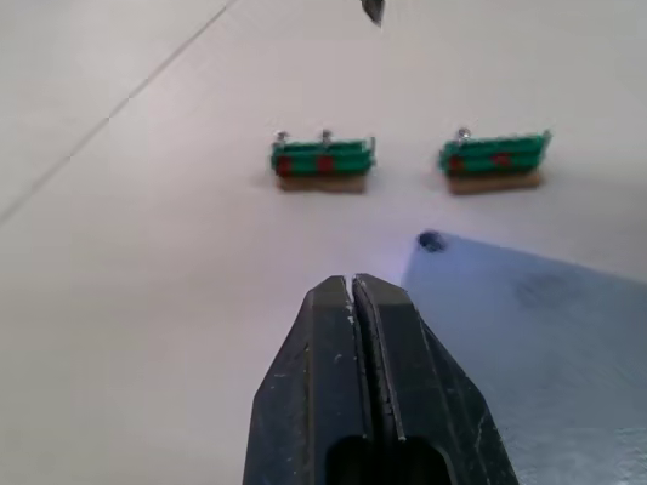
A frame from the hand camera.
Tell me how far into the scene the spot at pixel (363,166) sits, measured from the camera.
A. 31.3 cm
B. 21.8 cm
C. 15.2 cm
B
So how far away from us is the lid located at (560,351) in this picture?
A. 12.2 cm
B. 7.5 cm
A
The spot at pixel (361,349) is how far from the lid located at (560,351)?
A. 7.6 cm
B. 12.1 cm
A
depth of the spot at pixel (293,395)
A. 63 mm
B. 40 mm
A
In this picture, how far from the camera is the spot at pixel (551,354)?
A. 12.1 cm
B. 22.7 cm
A
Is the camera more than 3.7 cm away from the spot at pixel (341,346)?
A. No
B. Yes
B
